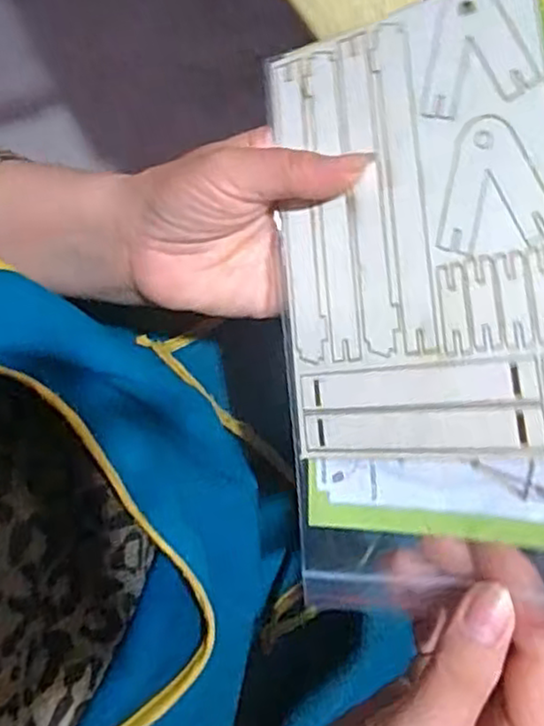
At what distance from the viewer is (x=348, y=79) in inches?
10.68

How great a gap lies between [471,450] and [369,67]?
0.160 metres

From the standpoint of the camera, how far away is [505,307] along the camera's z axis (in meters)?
0.231

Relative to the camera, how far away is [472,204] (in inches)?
9.30

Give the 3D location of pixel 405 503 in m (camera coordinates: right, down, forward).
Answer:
(0.055, 0.052, 0.272)

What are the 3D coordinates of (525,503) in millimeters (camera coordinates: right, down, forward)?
(91, 47, 237)

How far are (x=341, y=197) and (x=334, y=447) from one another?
105 mm

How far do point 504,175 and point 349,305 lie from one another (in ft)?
0.278

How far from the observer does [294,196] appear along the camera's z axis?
0.277 m

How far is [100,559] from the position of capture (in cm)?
29.4

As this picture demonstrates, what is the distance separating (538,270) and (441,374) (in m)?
0.054

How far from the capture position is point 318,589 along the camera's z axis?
29.5 cm

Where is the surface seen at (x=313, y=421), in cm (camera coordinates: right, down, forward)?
(2.0, 2.2, 29.6)

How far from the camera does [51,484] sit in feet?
0.958

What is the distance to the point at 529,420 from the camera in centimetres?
22.9

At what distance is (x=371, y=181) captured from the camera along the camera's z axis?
0.869 feet

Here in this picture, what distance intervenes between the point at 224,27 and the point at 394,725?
1359 millimetres

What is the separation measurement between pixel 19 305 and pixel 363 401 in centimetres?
15.7

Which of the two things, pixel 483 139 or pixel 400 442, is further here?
pixel 400 442

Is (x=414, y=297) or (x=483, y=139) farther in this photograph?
(x=414, y=297)
